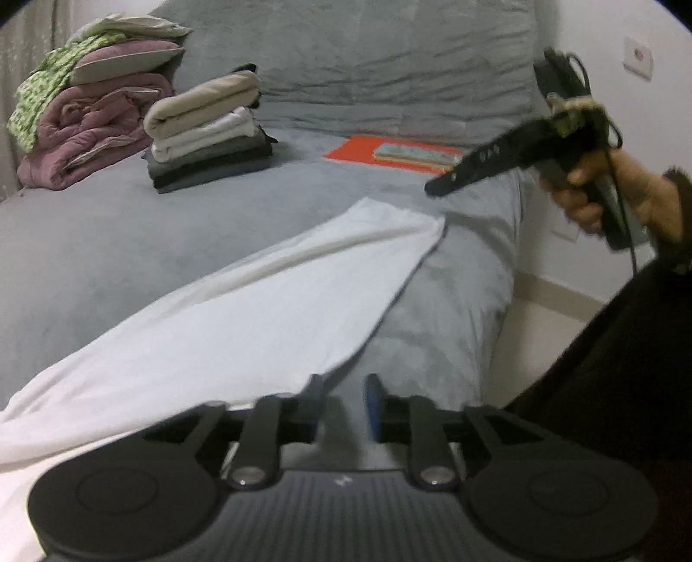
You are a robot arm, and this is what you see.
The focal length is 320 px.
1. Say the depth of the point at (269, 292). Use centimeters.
23.0
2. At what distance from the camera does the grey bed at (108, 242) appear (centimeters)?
31.6
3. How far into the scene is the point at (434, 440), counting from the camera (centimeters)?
7.5
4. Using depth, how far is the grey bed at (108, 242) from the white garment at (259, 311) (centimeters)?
26.6
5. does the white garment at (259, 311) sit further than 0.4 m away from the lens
No.
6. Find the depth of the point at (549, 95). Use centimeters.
17.2
